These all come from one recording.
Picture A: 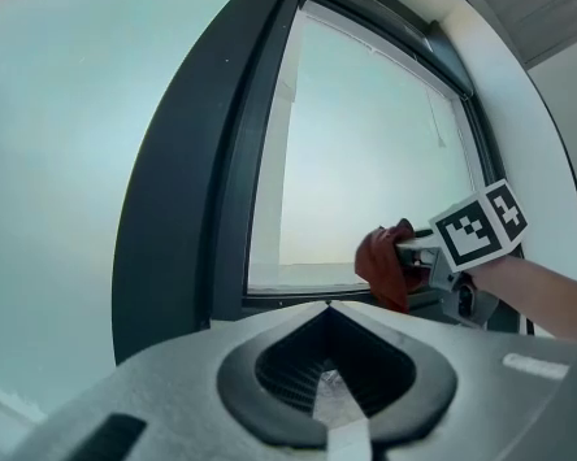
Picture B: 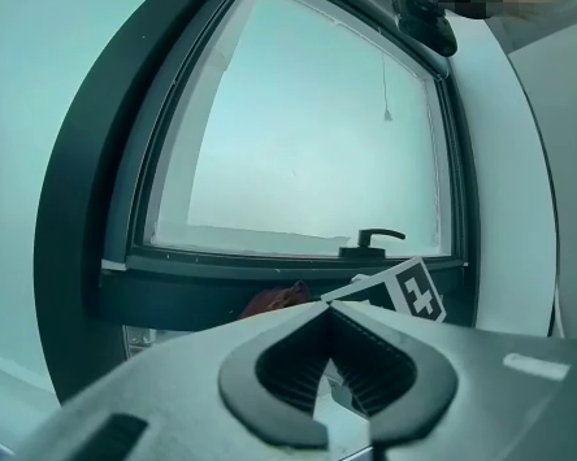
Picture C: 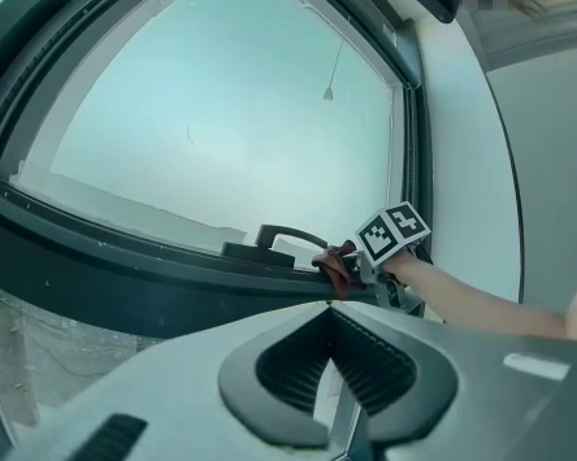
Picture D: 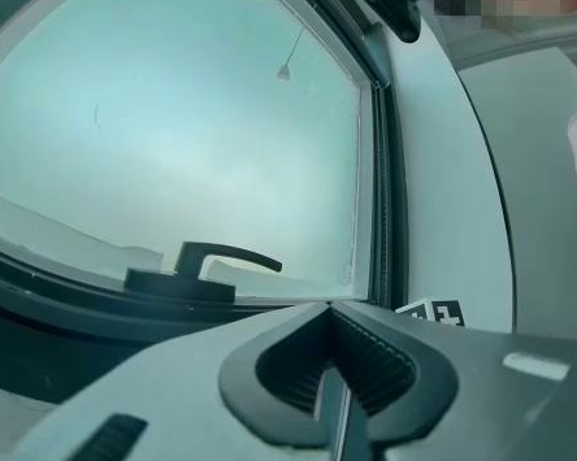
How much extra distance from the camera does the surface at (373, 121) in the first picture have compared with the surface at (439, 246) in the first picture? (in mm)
Roughly 236 mm.
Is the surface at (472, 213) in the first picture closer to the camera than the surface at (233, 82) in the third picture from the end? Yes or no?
Yes.
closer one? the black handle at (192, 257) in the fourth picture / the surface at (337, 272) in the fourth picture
The black handle at (192, 257) in the fourth picture.
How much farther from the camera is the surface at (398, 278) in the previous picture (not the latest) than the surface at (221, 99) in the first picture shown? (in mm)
87 mm.
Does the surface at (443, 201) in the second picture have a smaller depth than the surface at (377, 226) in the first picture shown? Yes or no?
No.
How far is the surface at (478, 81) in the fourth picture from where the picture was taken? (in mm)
Roughly 362 mm.
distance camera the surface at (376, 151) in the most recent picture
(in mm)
Roughly 517 mm.
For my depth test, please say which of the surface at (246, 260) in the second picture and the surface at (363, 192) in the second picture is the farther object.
The surface at (363, 192) in the second picture.
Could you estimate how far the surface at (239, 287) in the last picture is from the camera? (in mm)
Roughly 277 mm.
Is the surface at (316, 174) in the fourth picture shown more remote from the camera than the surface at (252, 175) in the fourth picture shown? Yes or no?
Yes.
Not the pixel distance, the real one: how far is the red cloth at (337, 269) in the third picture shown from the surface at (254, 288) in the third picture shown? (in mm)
Roughly 158 mm.
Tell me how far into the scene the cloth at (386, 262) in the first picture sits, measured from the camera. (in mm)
Roughly 242 mm.
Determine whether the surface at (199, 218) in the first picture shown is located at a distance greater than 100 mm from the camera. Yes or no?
Yes.
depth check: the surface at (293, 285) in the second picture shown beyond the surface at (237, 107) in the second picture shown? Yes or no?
No.
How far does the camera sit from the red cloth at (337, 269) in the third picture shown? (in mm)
Roughly 345 mm.
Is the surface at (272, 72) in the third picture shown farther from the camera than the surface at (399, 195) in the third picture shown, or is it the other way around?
The surface at (399, 195) in the third picture shown.
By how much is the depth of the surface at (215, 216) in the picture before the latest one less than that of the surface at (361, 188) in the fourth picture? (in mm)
209 mm.
